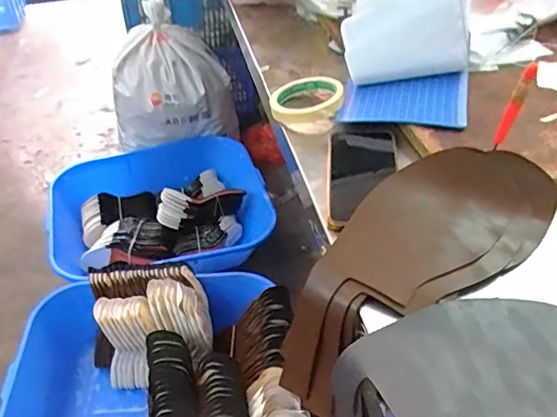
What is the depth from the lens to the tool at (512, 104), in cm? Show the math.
Opposite edges: (535, 61), (493, 149)
True size across the line of sight ≈ 8.8 cm
Size in pixels = √((535 − 493)² + (149 − 61)²) = 98 px
Focal length ≈ 490 px
Depth = focal length × true size ÷ size in pixels = 490 × 8.8 ÷ 98 = 44.0 cm
